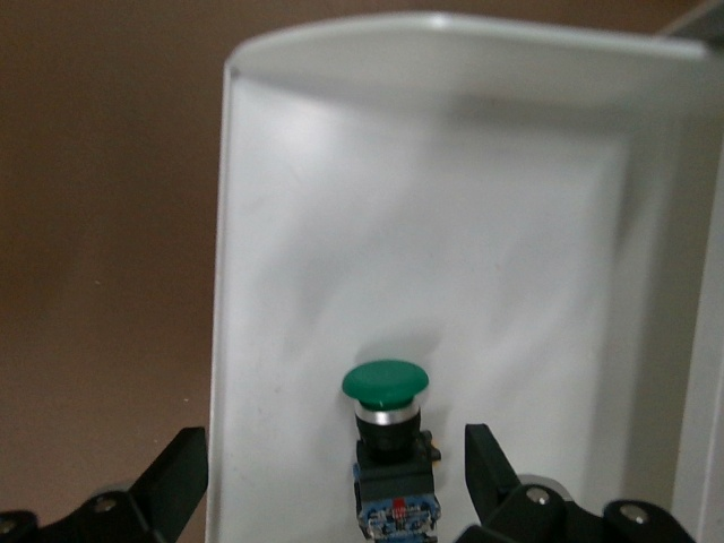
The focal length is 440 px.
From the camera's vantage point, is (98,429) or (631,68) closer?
(631,68)

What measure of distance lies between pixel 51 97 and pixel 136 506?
267mm

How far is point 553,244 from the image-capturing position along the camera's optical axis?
0.205m

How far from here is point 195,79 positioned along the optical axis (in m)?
0.271

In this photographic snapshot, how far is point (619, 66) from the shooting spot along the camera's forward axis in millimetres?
171

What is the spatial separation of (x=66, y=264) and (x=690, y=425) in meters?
0.338

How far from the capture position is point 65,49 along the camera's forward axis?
0.263 metres

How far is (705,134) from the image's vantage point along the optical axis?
0.203 meters

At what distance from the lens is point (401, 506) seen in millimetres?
188

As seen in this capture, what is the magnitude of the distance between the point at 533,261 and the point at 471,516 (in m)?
0.132

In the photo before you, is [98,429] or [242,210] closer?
[242,210]

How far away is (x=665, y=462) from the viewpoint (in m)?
0.218

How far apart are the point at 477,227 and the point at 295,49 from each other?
108 millimetres

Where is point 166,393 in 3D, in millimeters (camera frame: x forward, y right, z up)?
(290, -132, -80)

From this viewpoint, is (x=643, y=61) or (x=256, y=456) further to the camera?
(x=256, y=456)

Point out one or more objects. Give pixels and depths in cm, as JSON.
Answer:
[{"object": "button", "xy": [385, 447], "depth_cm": 18.9}]

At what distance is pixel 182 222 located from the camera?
279 mm

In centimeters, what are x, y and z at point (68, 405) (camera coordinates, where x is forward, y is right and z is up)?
(28.7, -19.6, -8.8)
